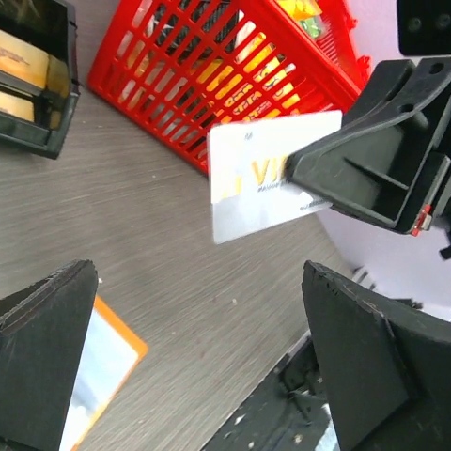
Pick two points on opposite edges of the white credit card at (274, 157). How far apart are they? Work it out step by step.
True size ≈ 5.0 cm
Opposite edges: (270, 120), (283, 221)
Apparent size = √((283 - 270)² + (221 - 120)²) = 102 px
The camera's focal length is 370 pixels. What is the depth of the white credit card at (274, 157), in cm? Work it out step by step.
Distance = focal length × true size / apparent size = 370 × 5.0 / 102 = 18.1 cm
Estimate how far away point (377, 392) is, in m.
0.086
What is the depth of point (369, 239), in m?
0.759
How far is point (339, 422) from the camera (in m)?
0.110
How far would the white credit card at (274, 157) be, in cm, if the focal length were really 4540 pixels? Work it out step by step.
Distance = focal length × true size / apparent size = 4540 × 5.0 / 102 = 222.5 cm
